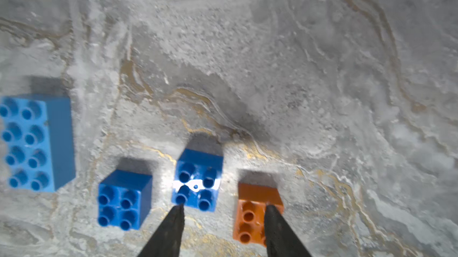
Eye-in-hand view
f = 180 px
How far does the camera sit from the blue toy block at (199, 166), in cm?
12.1 cm
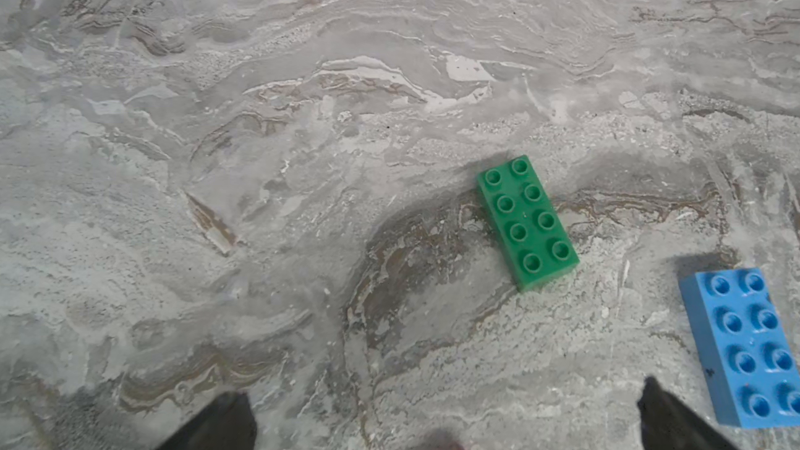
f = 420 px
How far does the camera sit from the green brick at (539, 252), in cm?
21.4 cm
